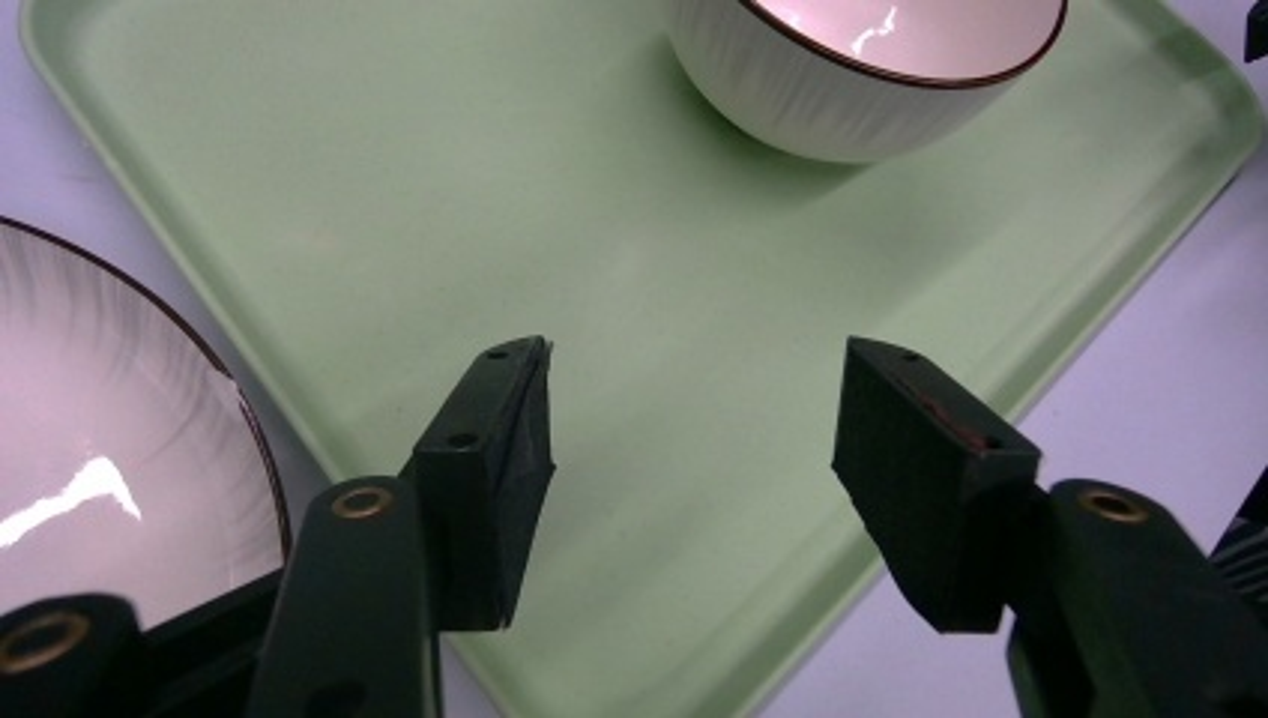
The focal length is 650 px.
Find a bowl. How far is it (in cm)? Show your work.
Position in the image: (847, 79)
Edges: (692, 80), (1015, 80)
Apparent span = 1015 - 692 = 323 px
True span ~ 8.2 cm
Depth = focal length * true span / apparent span = 650 * 8.2 / 323 = 16.5 cm
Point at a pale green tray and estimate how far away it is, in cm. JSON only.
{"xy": [435, 178], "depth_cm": 18.9}
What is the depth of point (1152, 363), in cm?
23.2
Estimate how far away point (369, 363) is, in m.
0.167
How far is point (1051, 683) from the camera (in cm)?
6.4
